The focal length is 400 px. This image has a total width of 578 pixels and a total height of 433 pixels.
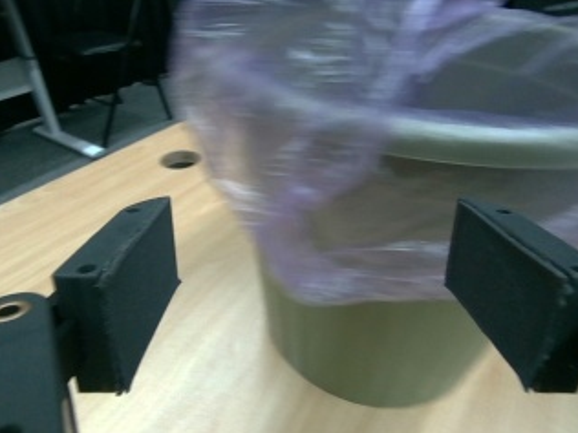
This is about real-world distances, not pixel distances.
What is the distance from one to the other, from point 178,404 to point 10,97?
2033 millimetres

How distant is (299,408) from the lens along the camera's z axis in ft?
0.821

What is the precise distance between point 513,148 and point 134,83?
2.569 metres

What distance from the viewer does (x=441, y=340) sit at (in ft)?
0.666

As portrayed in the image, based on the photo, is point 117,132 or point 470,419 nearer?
point 470,419

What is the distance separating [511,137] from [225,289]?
251mm

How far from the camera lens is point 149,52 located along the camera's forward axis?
7.398 feet

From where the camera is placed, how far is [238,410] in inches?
9.78

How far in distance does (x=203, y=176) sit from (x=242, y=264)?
6.40 inches

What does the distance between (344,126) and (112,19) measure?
247.6 centimetres

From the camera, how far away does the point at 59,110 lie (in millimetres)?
2128

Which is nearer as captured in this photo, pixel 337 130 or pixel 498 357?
pixel 337 130

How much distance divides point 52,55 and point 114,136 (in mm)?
454

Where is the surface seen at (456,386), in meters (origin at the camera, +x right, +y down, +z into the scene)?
(0.111, 0.113, 0.263)

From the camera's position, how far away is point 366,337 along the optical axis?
0.206 metres

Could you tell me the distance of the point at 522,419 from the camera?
25.0 cm

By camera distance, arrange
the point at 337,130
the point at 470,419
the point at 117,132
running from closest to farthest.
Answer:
the point at 337,130
the point at 470,419
the point at 117,132

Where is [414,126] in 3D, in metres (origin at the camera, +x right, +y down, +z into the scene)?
(0.040, -0.028, 0.127)

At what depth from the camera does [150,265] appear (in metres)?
0.087

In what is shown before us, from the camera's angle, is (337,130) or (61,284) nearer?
(61,284)

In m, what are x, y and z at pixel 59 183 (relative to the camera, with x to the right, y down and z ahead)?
(-0.266, -0.038, 0.454)

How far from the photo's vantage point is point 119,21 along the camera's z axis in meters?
2.176

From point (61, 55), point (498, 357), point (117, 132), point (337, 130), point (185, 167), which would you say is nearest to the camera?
point (337, 130)
